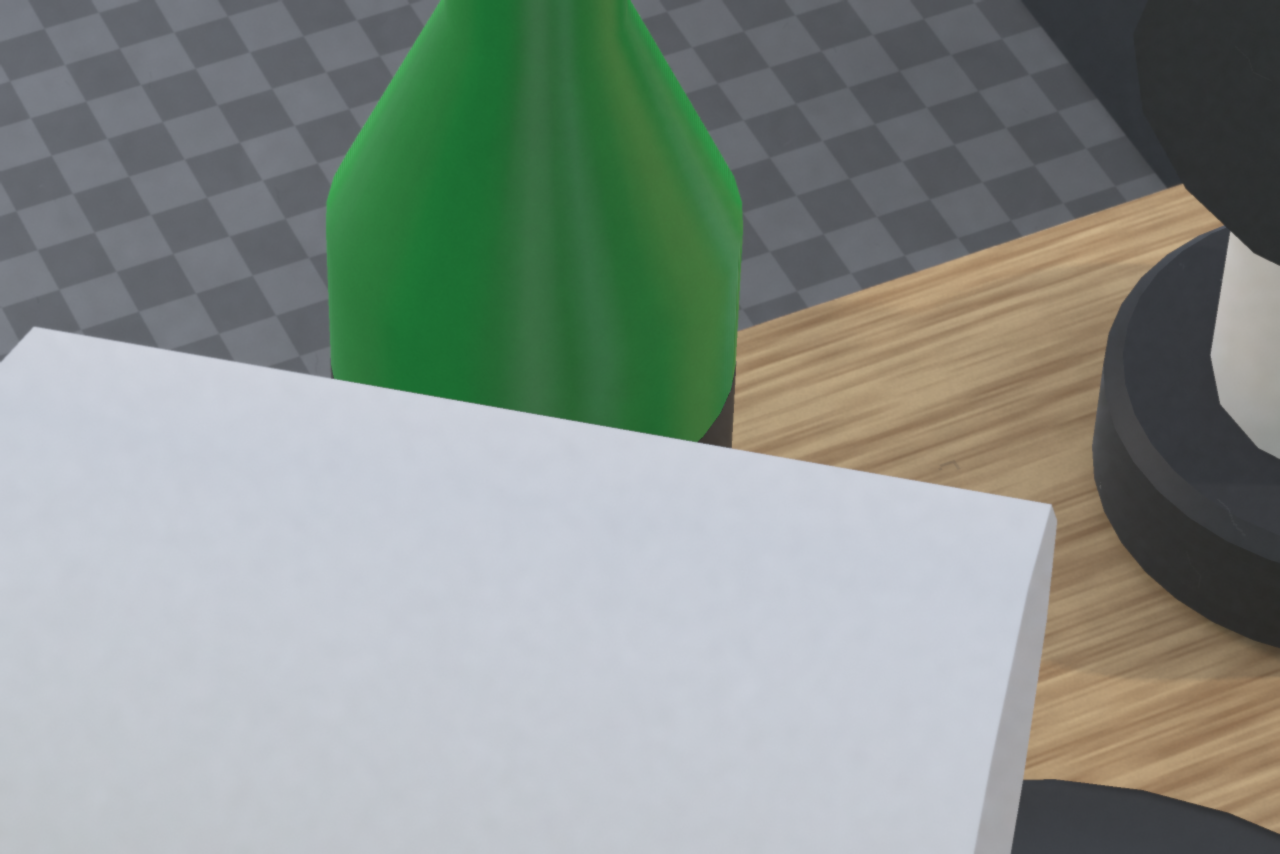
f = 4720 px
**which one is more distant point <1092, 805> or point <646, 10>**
Point <646, 10>

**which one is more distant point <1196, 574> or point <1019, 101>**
Point <1019, 101>

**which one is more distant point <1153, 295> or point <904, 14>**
Point <904, 14>

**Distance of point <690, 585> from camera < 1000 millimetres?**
Yes

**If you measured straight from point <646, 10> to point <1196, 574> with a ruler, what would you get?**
1113 millimetres

